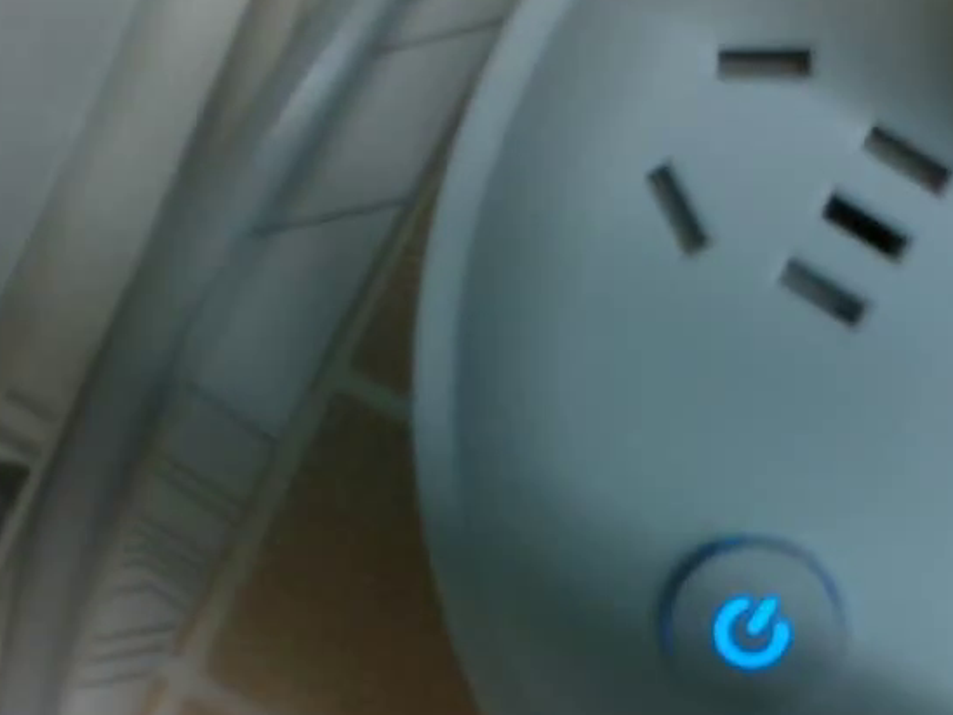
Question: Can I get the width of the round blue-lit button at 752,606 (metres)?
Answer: 0.016 m

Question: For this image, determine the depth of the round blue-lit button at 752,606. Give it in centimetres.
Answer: 13.9 cm

